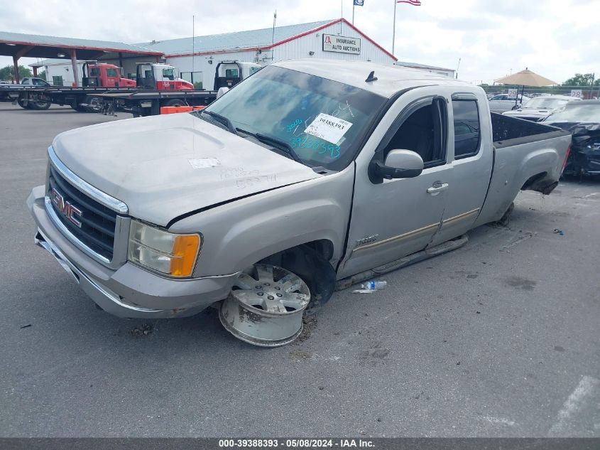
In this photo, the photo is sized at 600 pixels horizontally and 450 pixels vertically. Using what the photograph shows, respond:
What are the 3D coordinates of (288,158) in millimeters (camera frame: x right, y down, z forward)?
(-80, -468, 3285)

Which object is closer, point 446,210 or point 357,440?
point 357,440

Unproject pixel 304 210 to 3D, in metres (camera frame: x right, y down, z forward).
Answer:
(0.03, -0.09, 2.98)

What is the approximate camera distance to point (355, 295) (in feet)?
13.5

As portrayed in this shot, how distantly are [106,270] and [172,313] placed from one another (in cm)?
45

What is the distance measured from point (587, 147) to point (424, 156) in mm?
6677

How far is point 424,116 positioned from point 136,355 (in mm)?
2949

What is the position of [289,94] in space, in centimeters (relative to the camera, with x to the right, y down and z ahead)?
(-9, -112, 400)

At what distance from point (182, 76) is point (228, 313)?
40.5 m

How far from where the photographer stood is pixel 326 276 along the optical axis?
3410 millimetres

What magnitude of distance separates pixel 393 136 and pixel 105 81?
27552 mm

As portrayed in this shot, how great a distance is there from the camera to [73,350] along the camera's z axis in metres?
3.04

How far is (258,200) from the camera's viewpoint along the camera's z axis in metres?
2.75

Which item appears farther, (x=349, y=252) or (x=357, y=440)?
(x=349, y=252)

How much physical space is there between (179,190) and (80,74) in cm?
5158

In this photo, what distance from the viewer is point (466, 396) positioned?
2.88 meters

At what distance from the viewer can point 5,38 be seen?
33.6m

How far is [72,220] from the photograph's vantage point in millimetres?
2959

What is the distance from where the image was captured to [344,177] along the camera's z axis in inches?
127

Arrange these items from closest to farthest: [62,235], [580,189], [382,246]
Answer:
[62,235] < [382,246] < [580,189]

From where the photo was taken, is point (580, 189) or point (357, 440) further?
point (580, 189)

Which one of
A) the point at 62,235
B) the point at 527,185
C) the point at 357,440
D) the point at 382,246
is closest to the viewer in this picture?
the point at 357,440

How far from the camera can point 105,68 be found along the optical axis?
2739 centimetres
